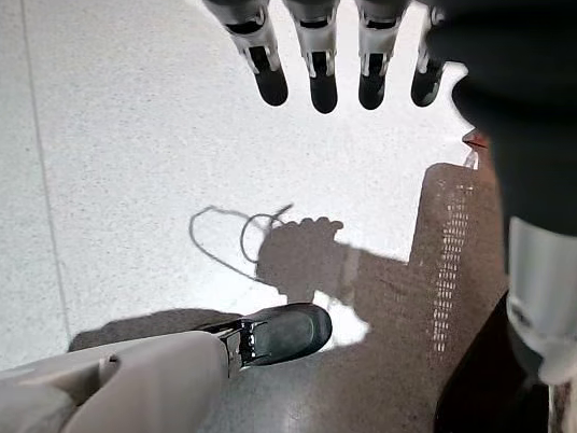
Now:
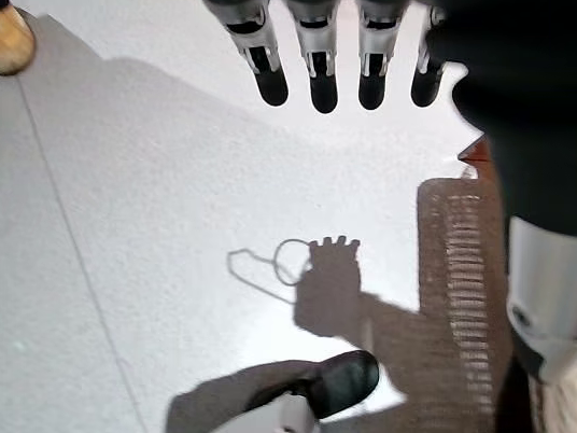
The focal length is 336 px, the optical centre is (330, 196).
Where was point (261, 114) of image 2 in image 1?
hidden
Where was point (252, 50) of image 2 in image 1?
on the gripper
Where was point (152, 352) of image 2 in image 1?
[95, 262]
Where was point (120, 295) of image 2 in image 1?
[74, 196]
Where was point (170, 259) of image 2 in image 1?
[136, 172]
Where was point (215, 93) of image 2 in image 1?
hidden
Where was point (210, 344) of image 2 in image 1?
[159, 267]
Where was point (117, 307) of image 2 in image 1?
[69, 208]
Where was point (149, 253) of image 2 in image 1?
[114, 161]
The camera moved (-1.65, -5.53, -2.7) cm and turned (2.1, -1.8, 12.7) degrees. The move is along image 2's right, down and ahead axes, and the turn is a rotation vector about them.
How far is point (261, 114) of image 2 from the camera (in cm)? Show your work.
Same point in image 1: hidden, so can't triangulate
Depth by eye ≈ 63.5 cm
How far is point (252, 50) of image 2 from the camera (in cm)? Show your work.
Same point in image 1: it moves with the camera, so can't triangulate
Depth by eye ≈ 13.0 cm
